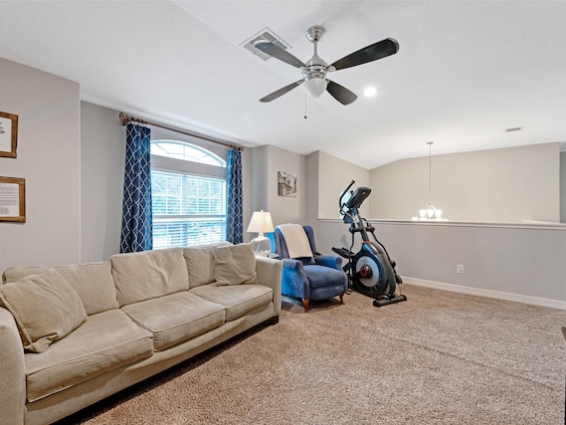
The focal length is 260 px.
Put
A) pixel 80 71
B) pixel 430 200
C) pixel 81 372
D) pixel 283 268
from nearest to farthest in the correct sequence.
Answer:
pixel 81 372
pixel 80 71
pixel 283 268
pixel 430 200

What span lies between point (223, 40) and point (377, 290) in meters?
3.35

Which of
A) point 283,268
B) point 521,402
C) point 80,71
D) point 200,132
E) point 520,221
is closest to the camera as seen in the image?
point 521,402

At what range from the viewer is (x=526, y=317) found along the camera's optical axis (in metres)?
3.17

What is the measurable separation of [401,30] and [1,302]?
3.35m

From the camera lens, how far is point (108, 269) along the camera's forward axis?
2.21 meters

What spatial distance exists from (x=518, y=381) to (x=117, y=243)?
3919 mm

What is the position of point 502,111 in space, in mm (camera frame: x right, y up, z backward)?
(3068, 1408, -3833)

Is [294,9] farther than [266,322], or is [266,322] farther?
[266,322]

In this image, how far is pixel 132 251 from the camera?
3057 millimetres

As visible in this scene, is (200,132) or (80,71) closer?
(80,71)

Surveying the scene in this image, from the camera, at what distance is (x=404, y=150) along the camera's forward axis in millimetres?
6025

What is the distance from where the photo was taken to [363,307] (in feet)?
11.1

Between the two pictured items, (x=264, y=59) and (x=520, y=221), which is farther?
(x=520, y=221)

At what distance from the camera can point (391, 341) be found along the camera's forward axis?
8.24 ft

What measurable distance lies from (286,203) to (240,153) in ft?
4.29

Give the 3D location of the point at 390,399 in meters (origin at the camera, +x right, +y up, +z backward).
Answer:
(0.69, -1.22, -1.75)

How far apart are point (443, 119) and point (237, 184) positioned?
11.0ft

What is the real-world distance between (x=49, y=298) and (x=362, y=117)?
13.4 feet

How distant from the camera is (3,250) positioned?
2.07m

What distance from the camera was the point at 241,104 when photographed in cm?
323

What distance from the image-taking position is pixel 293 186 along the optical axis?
5269mm

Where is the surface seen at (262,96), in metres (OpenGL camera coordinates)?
(-0.26, 1.38, -3.13)
